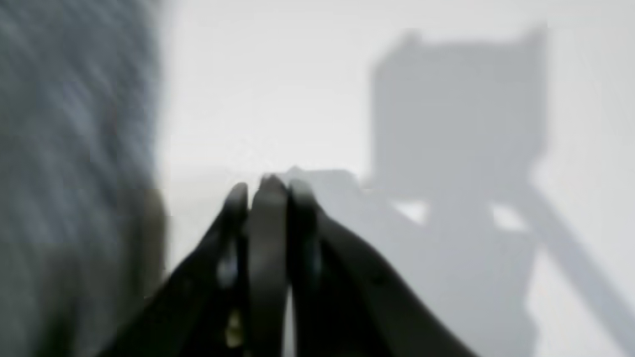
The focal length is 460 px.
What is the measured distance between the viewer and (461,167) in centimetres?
10.5

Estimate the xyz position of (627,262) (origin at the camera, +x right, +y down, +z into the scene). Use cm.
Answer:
(6.5, 1.8, 10.1)

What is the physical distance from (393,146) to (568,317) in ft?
0.172

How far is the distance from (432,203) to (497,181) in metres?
0.014

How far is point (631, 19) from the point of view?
0.105m

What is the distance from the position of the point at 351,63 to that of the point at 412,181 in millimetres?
30

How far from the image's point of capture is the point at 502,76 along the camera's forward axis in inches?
4.18

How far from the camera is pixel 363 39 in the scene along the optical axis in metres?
0.110

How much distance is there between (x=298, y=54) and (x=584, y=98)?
6.2cm

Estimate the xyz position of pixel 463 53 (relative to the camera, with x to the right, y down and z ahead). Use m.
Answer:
(0.032, -0.027, 0.107)

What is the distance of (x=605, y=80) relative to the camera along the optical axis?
10.4 centimetres

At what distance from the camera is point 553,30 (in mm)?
106

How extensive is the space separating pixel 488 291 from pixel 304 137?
0.054m

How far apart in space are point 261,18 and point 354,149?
0.126ft

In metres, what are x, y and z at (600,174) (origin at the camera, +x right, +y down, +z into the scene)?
(0.059, 0.000, 0.103)

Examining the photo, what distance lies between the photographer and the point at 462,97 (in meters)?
0.107

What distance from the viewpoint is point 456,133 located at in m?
0.106

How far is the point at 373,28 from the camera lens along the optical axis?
0.359 ft
